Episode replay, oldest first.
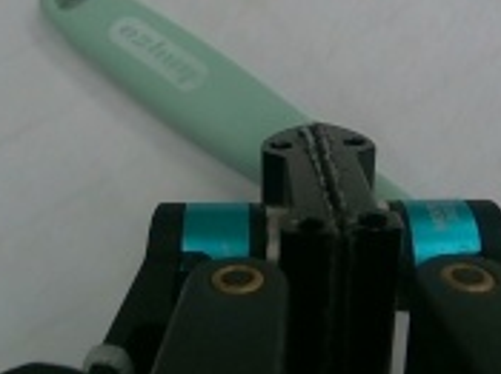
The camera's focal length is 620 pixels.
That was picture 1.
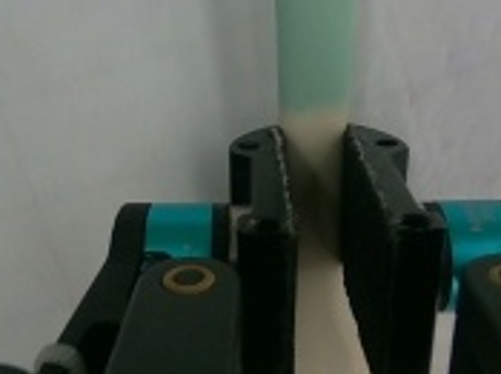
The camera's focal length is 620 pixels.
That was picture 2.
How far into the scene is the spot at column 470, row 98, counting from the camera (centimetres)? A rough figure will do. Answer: 11 cm.
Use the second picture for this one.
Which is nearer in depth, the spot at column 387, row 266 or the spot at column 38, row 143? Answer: The spot at column 387, row 266.
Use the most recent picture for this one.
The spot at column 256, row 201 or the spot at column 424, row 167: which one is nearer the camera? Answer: The spot at column 256, row 201.
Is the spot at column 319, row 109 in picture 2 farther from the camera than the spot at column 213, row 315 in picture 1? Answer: Yes.
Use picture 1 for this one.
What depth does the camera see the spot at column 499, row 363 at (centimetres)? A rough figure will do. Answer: 6 cm.
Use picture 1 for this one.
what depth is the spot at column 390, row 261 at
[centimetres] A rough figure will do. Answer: 8 cm.
